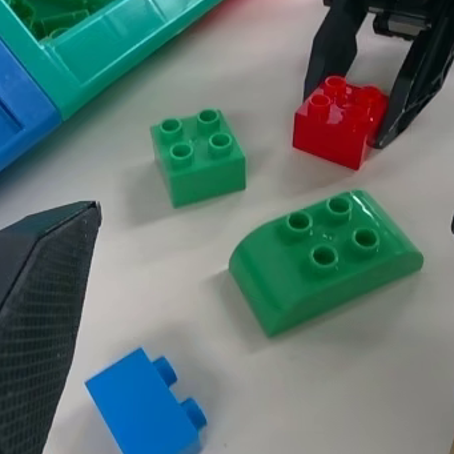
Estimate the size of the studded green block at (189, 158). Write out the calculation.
Actual size ≈ 3.2 cm
Opposite edges: (160, 166), (238, 145)
Size in pixels = sqrt((238 - 160)^2 + (166 - 145)^2) = 81 px
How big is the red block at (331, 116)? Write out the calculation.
Actual size ≈ 3.2 cm
Opposite edges: (302, 105), (375, 132)
Size in pixels = sqrt((375 - 302)^2 + (132 - 105)^2) = 78 px
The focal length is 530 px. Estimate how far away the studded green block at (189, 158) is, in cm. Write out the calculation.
Depth = focal length * actual size / size in pixels = 530 * 3.2 / 81 = 20.9 cm
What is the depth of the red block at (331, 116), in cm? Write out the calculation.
Depth = focal length * actual size / size in pixels = 530 * 3.2 / 78 = 21.7 cm
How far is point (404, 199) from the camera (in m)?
0.201
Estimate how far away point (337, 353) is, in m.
0.159
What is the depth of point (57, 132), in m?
0.241
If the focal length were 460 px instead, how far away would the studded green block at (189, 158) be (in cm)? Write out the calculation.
Depth = focal length * actual size / size in pixels = 460 * 3.2 / 81 = 18.2 cm
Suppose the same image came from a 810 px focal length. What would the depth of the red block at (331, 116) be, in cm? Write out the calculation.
Depth = focal length * actual size / size in pixels = 810 * 3.2 / 78 = 33.2 cm
